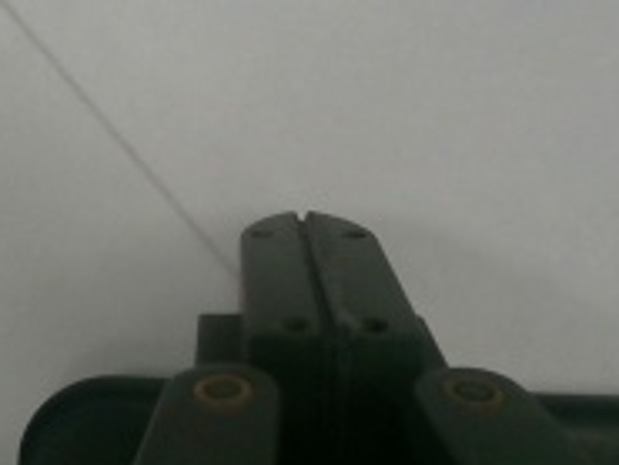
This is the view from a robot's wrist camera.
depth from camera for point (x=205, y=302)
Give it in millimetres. 113 millimetres.
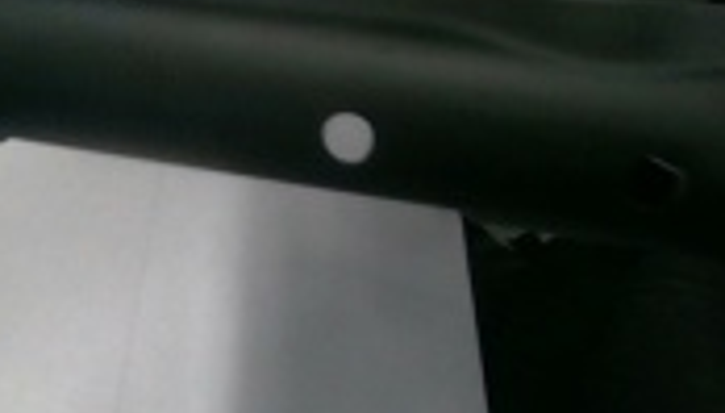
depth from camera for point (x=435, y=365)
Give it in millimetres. 295 millimetres.
